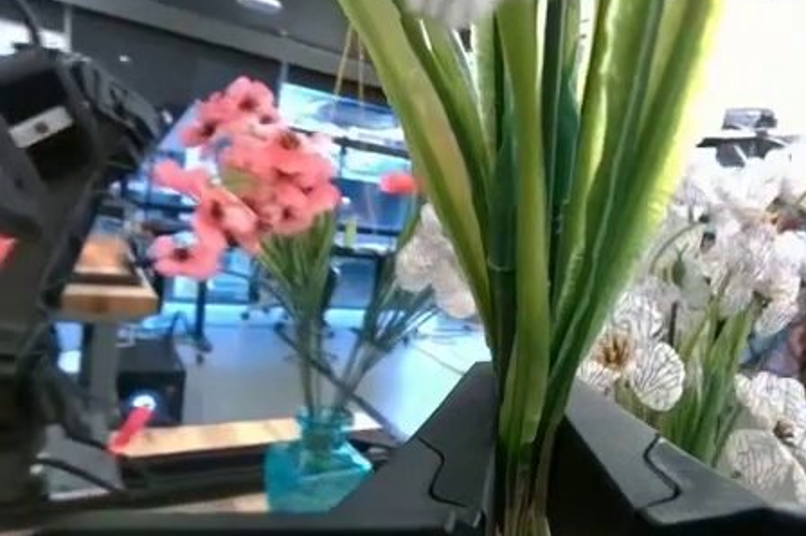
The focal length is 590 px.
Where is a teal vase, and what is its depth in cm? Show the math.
Position in the image: (317, 468)
Edges: (265, 460), (367, 460)
Size in the image = 367 - 265 = 102 px
True size ≈ 8.1 cm
Depth = focal length · true size / size in the image = 590 · 8.1 / 102 = 46.9 cm
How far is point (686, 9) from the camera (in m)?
0.075
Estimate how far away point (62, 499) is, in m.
0.481
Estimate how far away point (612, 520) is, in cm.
6.7
